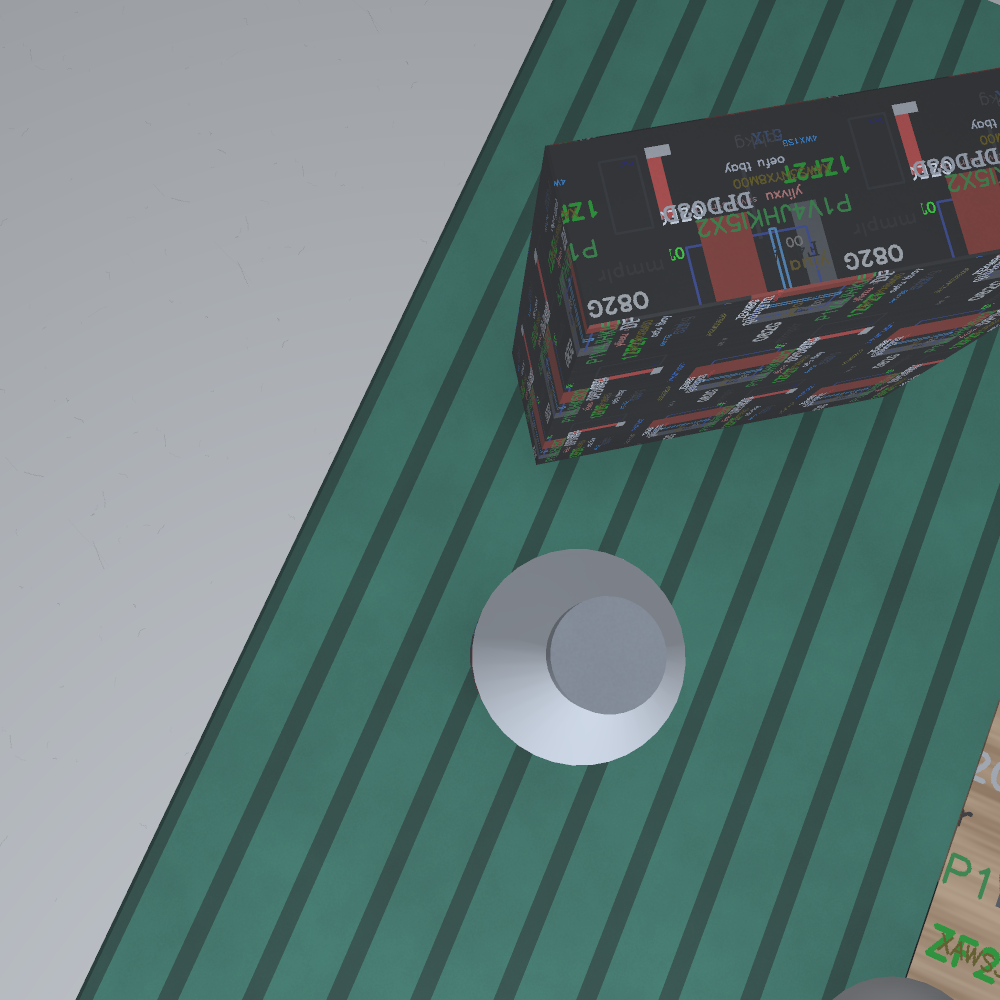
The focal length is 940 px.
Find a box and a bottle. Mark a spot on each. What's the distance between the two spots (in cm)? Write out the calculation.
Box: at (758, 263), depth ≈ 27.2 cm
Bottle: at (581, 657), depth ≈ 24.1 cm
Difference across the image ≈ 12.1 cm
Depth difference = 27.2 - 24.1 = 3.1 cm
Total distance = sqrt(difference across the image^2 + depth difference^2) = sqrt(12.1^2 + 3.1^2) = 12.5 cm
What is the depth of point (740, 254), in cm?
27.2
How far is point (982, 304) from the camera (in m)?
0.331
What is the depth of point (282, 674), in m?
0.436
